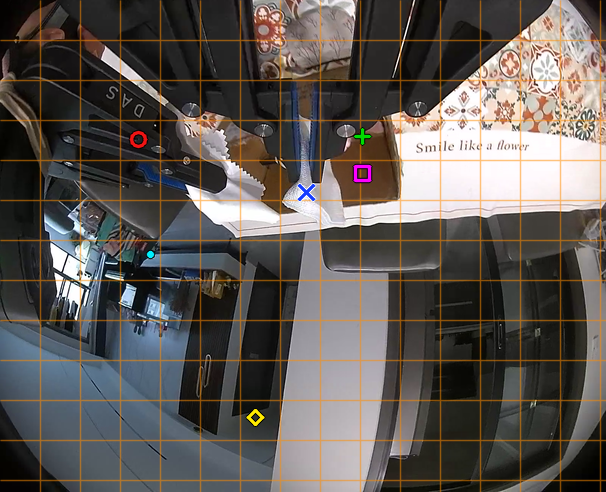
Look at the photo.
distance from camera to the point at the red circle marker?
Depth: 0.075m.
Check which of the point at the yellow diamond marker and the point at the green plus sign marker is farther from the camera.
The point at the yellow diamond marker is further away.
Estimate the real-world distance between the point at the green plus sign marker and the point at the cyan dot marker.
That's roughly 1.467m.
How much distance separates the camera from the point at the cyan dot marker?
Depth: 1.275m.
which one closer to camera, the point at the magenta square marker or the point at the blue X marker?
Going with the point at the blue X marker.
